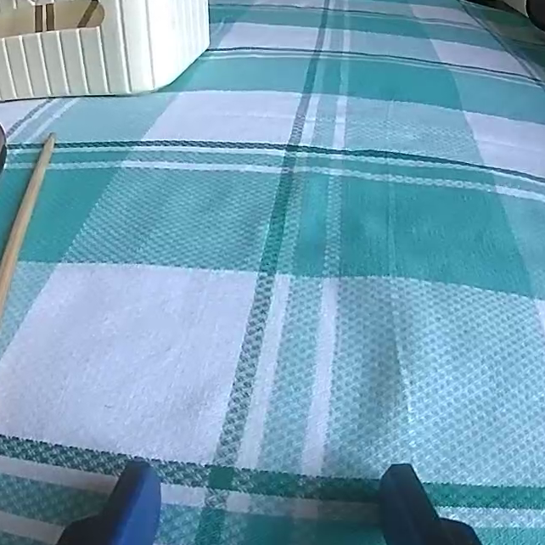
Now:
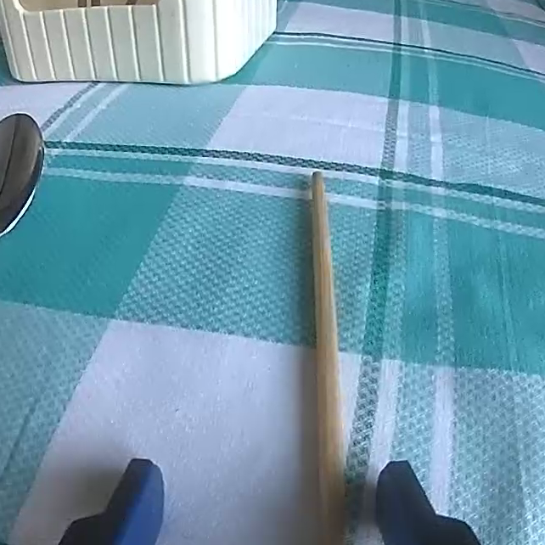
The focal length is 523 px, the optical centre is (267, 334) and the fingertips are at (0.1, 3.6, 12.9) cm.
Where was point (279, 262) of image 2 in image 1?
[195, 216]
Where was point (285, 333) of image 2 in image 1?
[196, 261]
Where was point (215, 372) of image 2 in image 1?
[138, 292]
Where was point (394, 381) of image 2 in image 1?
[285, 289]
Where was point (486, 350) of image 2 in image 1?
[368, 264]
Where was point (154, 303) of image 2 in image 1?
[93, 250]
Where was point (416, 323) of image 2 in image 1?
[308, 249]
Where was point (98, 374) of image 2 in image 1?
[46, 301]
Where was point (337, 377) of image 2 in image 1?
[237, 288]
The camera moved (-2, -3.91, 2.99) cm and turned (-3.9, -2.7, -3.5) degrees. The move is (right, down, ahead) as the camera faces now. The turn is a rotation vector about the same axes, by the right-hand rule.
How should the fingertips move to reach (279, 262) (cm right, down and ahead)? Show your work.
Same point in image 1: (195, 216)
Lens distortion: small
Corrected for the turn = (195, 216) rotated by (3.9, 2.7, 3.5) degrees = (227, 175)
Disparity in y = 175 - 262 = -87 px
Pixels from centre = 175 - 334 = -159 px
Depth = (focal length · move down - pixels from centre · move ahead) / disparity = (523 · (-3.91) - (-159) · 2.99) / (-87) = (-2044.93 - (-475.41)) / (-87) = -1569.52 / (-87) = 18.0 cm
Right of the camera = (x - centre x) · depth / focal length = (279 - 267) · 18.0 / 523 = 0.4 cm
Down from the camera = (y - centre y) · depth / focal length = (262 - 334) · 18.0 / 523 = -2.5 cm
From the fingertips = (right, down, depth) - fingertips = (0.4, -2.5, 18.0) - (0.1, 3.6, 12.9) = (0.3, -6.1, 5.1) cm
Is that point where the fingertips would close? no
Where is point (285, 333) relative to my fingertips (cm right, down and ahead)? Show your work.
Same point in image 1: (196, 261)
Lens distortion: small
Corrected for the turn = (196, 261) rotated by (3.9, 2.7, 3.5) degrees = (226, 221)
Disparity in y = 221 - 333 = -112 px
Pixels from centre = 221 - 334 = -113 px
Depth = (focal length · move down - pixels from centre · move ahead) / disparity = (523 · (-3.91) - (-113) · 2.99) / (-112) = (-2044.93 - (-337.87)) / (-112) = -1707.06 / (-112) = 15.2 cm
Right of the camera = (x - centre x) · depth / focal length = (285 - 267) · 15.2 / 523 = 0.5 cm
Down from the camera = (y - centre y) · depth / focal length = (333 - 334) · 15.2 / 523 = 0.0 cm
From the fingertips = (right, down, depth) - fingertips = (0.5, 0.0, 15.2) - (0.1, 3.6, 12.9) = (0.4, -3.6, 2.3) cm
Is that point where the fingertips would close? no
